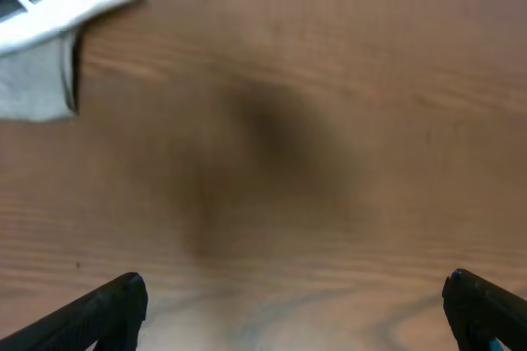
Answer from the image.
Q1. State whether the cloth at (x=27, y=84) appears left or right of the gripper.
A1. left

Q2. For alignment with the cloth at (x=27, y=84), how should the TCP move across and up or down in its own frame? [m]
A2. 0.208 m left; 0.029 m up

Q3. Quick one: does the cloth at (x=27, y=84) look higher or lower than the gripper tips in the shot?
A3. higher

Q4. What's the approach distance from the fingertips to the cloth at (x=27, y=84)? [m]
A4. about 0.178 m

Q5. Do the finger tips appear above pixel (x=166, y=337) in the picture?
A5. yes

